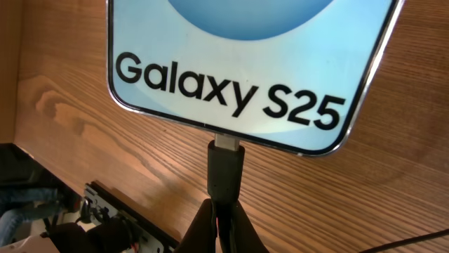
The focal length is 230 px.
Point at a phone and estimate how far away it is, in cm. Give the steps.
Location: (251, 69)
Edges: (108, 78), (372, 78)
Size in pixels = 372 - 108 = 264 px
True size ~ 6.8 cm
Depth = focal length * true size / size in pixels = 230 * 6.8 / 264 = 5.9 cm
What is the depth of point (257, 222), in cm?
33.3
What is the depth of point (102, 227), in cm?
39.8
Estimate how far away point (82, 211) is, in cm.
47.8
